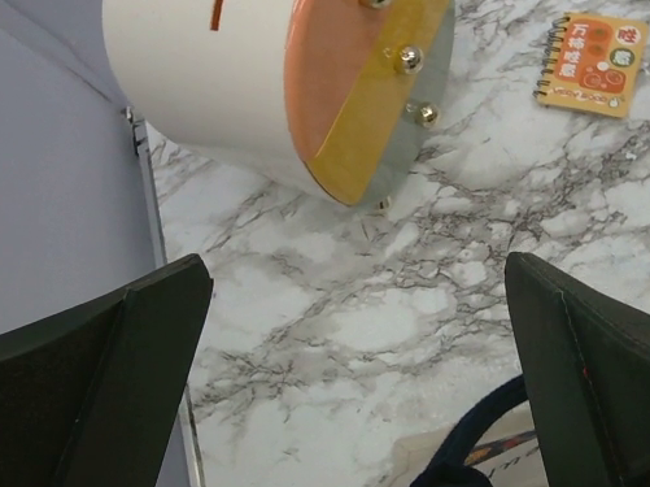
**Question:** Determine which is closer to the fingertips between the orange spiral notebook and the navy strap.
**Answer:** The navy strap

